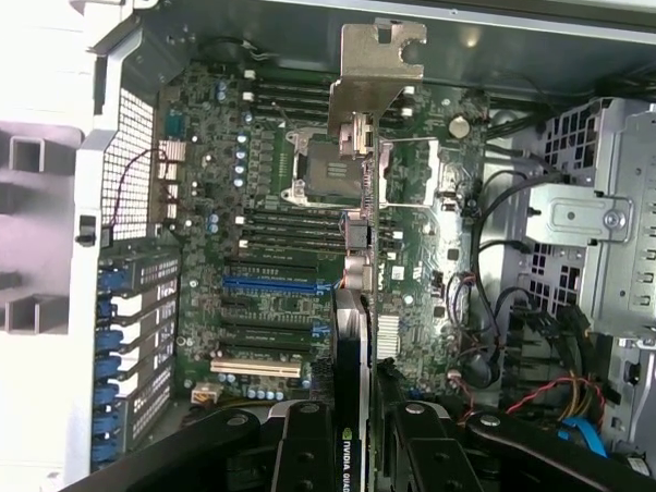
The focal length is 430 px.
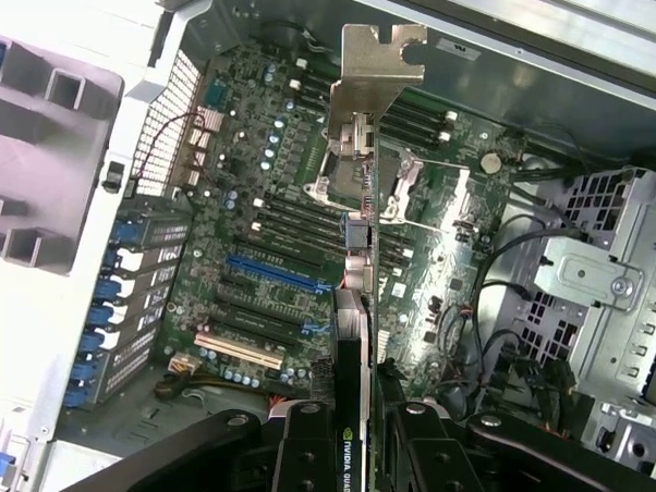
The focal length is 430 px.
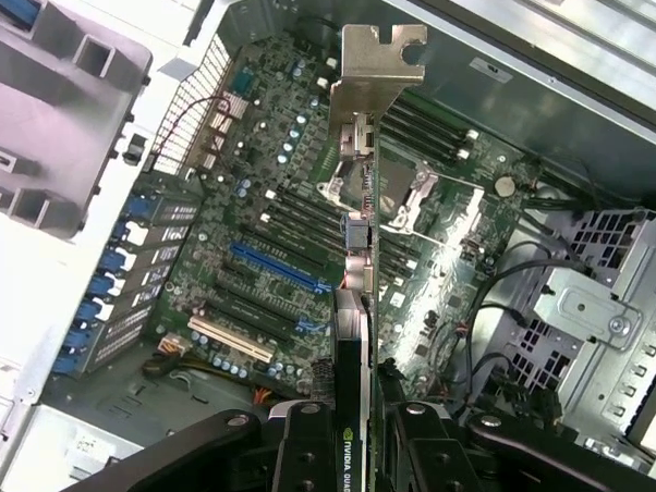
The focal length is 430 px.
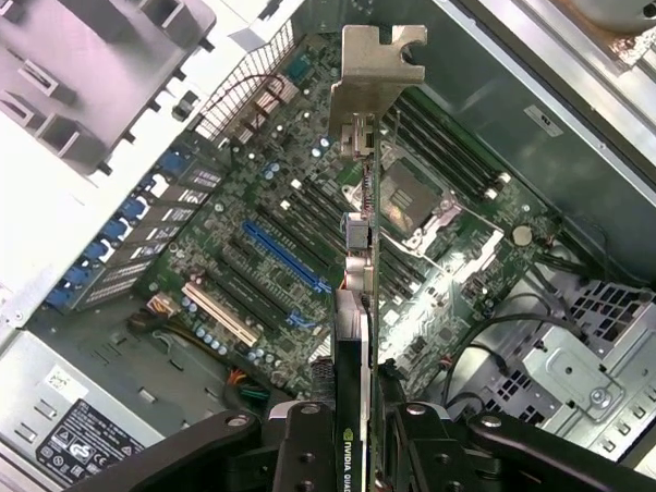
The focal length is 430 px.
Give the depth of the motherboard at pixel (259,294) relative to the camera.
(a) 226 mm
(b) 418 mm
b

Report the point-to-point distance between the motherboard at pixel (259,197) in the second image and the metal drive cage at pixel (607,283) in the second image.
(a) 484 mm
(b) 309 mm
b

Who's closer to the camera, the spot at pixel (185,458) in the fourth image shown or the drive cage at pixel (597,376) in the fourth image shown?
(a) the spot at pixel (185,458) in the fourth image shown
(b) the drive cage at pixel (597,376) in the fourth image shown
a

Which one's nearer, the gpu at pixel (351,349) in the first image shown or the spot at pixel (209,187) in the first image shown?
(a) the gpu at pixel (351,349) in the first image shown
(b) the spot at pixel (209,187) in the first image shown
a

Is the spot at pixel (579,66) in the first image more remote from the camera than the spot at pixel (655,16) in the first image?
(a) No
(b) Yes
b

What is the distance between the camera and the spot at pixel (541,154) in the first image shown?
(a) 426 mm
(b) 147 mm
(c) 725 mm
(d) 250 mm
a

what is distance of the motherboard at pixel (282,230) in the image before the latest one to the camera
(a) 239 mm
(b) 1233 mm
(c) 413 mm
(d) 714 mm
c

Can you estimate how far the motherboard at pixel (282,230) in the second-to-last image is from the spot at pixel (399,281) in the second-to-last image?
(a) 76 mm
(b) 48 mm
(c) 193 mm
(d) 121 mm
d

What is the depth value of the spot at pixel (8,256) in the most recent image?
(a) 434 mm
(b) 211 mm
a

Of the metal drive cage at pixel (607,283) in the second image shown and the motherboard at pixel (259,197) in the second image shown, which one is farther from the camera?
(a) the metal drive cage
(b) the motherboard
b

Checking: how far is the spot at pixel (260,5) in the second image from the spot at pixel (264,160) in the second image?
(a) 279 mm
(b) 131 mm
b

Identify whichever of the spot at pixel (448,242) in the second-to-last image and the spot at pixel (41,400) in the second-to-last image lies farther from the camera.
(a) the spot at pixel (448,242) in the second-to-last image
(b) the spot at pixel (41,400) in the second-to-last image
a

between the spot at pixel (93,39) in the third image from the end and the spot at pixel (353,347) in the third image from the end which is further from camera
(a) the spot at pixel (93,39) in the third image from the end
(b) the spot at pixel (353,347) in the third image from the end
a

